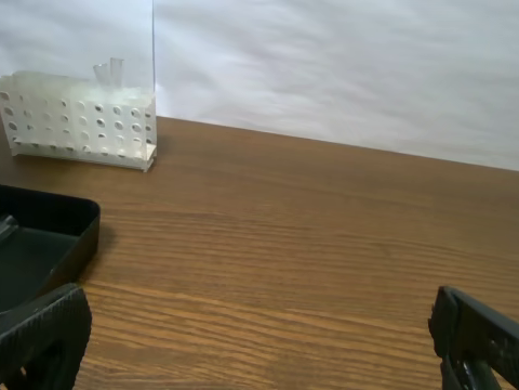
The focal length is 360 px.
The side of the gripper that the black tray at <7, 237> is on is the left.
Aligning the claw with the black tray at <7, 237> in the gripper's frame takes 9.6in left and 4.6in down.
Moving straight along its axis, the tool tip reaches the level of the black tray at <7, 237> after 7.8in.
